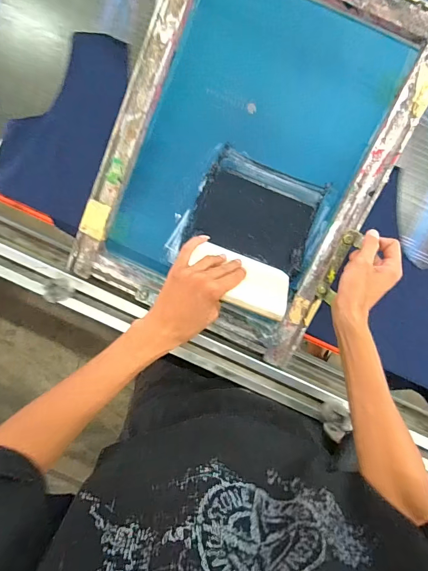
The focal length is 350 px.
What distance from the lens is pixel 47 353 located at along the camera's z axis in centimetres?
146.3

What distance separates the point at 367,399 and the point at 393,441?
0.049m

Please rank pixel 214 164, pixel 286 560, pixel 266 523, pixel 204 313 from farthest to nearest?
1. pixel 214 164
2. pixel 204 313
3. pixel 266 523
4. pixel 286 560

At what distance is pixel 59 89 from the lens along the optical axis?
1.891 ft

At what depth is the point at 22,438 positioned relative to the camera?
351mm

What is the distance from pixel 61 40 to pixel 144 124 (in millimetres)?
230

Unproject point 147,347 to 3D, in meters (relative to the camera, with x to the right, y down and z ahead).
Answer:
(-0.077, 0.070, 0.422)

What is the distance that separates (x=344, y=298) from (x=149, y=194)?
0.334 m

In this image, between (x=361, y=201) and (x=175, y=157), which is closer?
(x=361, y=201)

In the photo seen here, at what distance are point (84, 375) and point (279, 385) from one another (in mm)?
321

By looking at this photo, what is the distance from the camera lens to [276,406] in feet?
1.891

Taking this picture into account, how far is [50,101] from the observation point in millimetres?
579

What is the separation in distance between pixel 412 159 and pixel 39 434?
0.628 meters

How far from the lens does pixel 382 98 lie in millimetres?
460

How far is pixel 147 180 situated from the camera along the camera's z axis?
541 millimetres

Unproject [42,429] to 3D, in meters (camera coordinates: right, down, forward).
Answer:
(-0.166, 0.138, 0.363)

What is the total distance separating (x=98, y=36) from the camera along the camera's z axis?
555 mm

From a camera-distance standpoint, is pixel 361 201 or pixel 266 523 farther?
pixel 361 201

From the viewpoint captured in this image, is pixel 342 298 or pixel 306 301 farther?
pixel 306 301

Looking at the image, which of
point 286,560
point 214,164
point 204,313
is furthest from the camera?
point 214,164

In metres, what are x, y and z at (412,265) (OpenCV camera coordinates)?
(0.334, -0.035, 0.561)

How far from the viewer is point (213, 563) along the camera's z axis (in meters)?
0.280

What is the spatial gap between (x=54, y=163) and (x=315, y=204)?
457 millimetres
